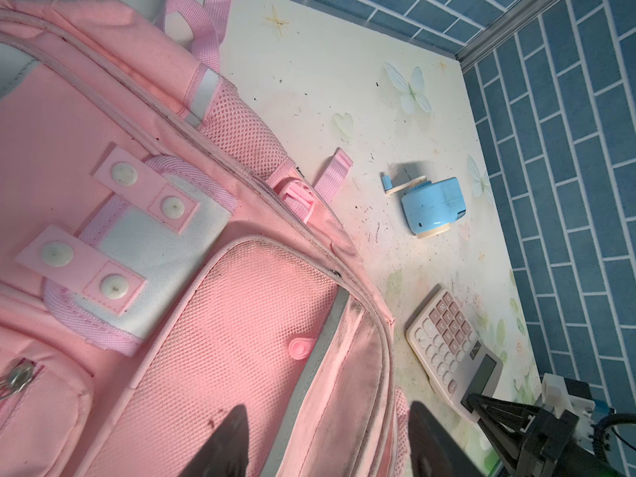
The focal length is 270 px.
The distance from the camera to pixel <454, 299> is 42.8 cm.
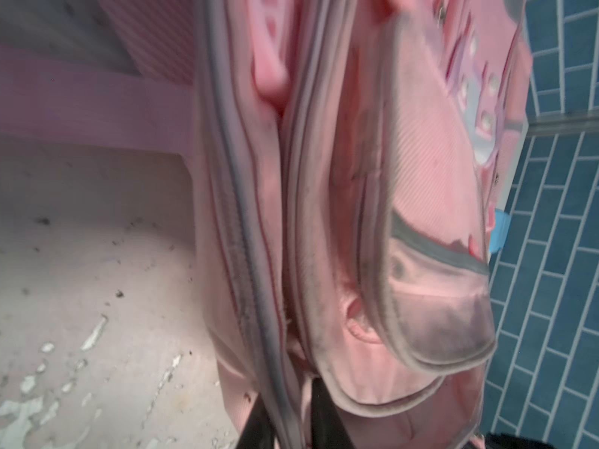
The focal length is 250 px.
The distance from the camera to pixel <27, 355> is 9.9 cm.
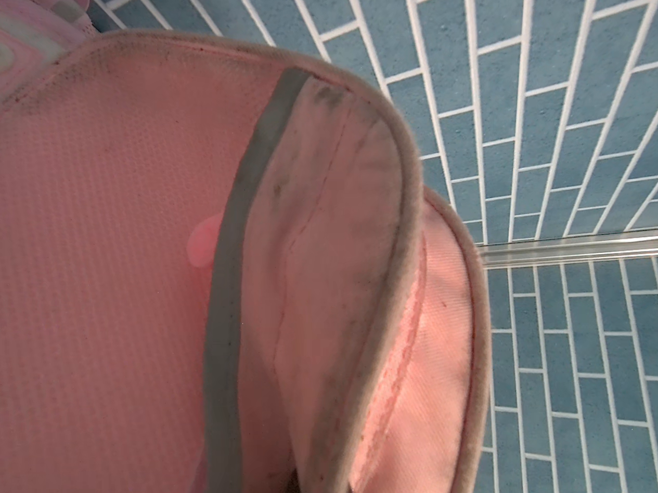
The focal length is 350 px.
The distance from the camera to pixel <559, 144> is 42.0 cm.
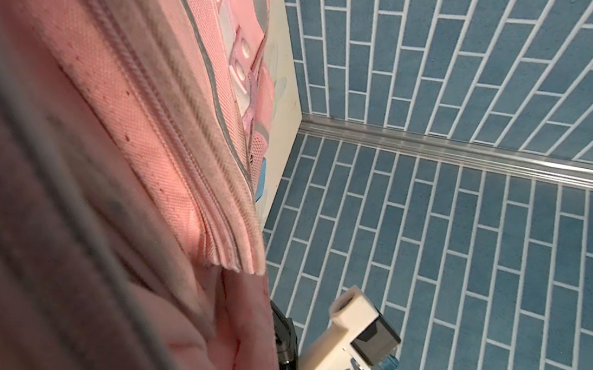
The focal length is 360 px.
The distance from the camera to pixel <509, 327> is 69.7 cm.
